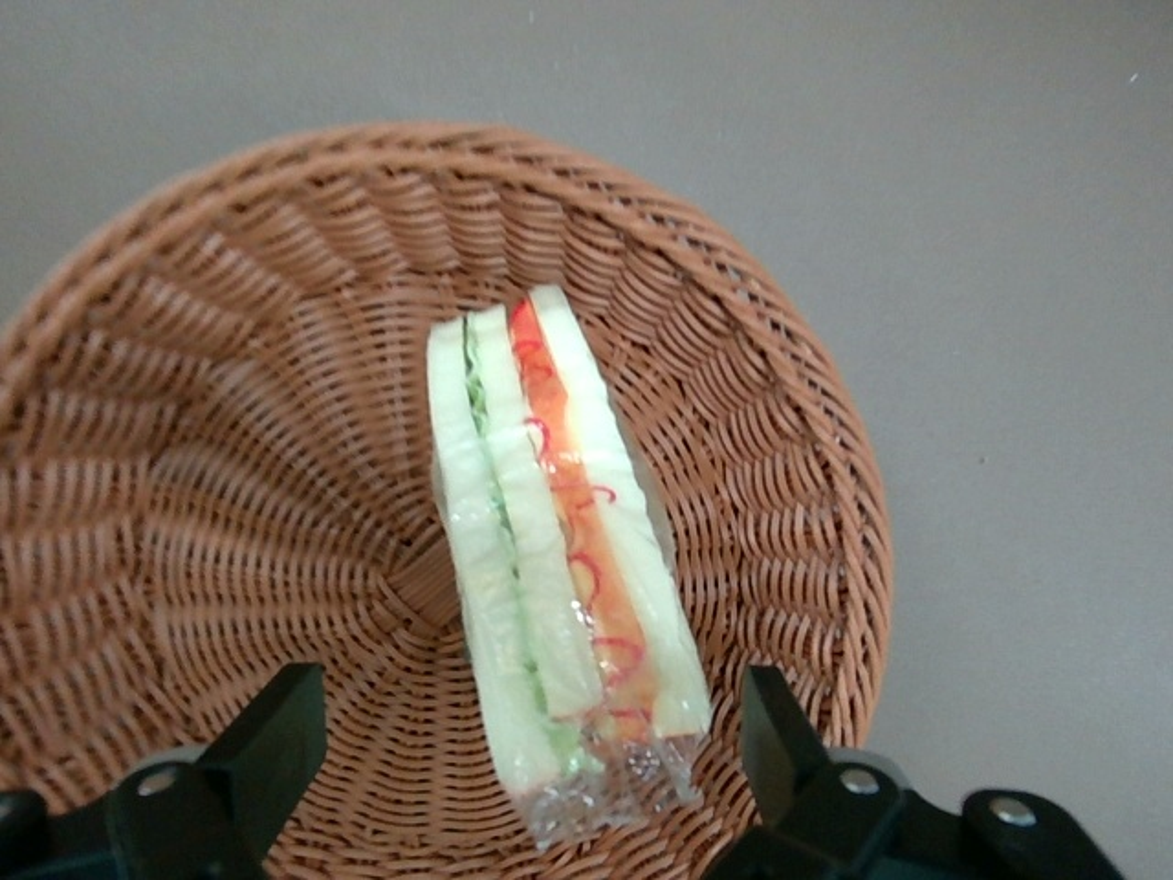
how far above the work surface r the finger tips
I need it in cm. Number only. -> 11.4
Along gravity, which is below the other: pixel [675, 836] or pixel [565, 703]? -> pixel [675, 836]
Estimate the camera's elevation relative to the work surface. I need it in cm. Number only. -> 27.2
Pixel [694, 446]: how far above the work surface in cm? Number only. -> 1.7
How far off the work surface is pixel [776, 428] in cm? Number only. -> 4.4
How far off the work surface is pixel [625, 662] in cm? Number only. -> 12.6
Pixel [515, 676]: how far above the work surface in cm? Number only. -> 12.6
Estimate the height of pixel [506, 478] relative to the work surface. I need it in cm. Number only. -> 9.0
